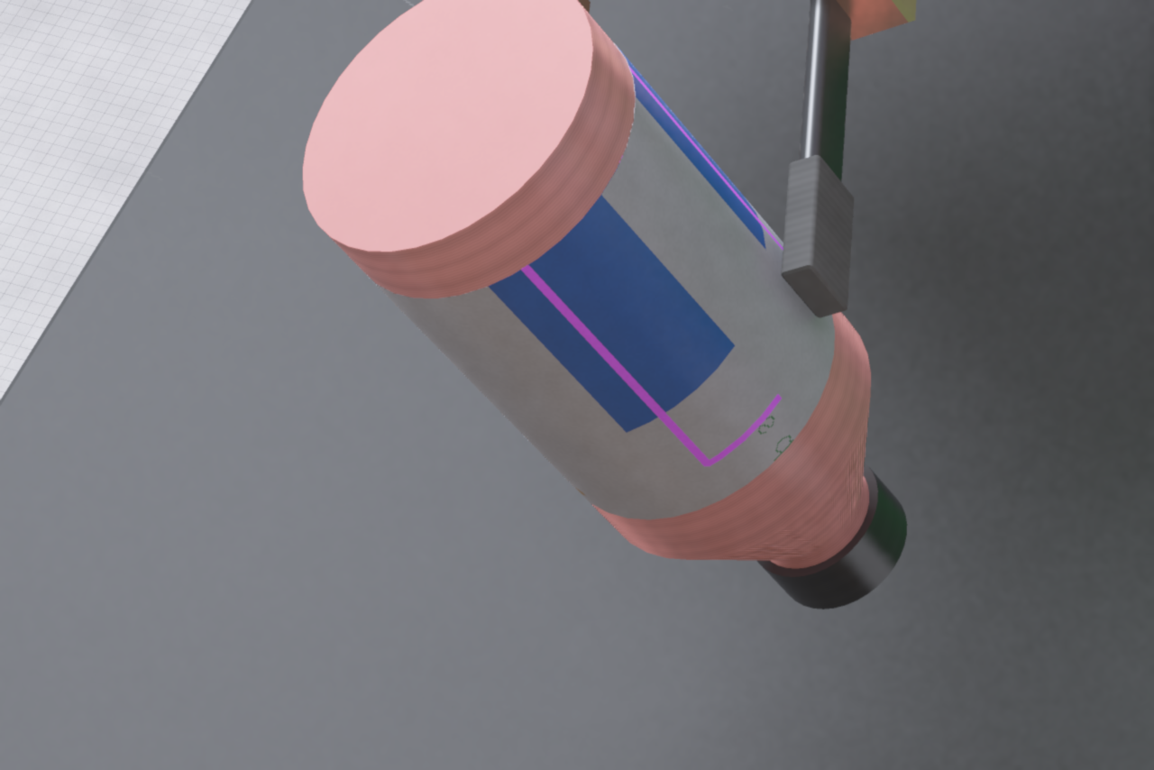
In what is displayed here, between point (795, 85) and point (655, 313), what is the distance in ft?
1.248

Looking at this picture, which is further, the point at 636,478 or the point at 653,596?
the point at 653,596

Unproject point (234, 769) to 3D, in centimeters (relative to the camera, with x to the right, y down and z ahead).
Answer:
(-8.0, 9.0, 93.1)

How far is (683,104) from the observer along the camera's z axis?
3.571ft

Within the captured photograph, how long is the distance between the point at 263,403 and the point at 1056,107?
0.239 metres

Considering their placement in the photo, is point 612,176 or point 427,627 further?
point 427,627

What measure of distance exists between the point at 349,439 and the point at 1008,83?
0.222m

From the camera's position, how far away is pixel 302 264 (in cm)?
104.5

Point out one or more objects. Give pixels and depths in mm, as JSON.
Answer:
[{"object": "bottle", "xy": [605, 289], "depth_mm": 714}]

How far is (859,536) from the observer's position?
0.800 m

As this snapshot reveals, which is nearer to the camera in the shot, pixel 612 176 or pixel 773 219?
pixel 612 176

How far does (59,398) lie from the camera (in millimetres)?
1012

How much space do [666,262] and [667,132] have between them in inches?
0.94

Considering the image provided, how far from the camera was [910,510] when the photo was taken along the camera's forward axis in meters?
0.987

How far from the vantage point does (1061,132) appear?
108.1cm

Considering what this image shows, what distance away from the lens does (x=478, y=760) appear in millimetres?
933

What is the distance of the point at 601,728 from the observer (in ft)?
3.082

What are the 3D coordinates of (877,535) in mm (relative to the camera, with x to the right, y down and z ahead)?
(61, 30, 803)
